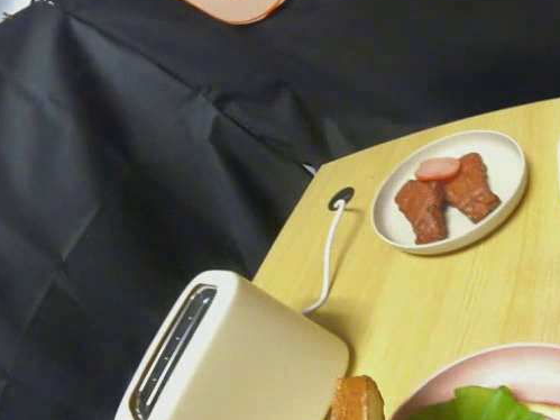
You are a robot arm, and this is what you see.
1. The spot at pixel column 172, row 230 — depth? I need it in millimeters.
1017
2. distance from camera to the spot at pixel column 141, row 80? I need it in millimeters.
1016
3. does the spot at pixel column 74, row 124 exceed 490 mm in distance from the camera
Yes
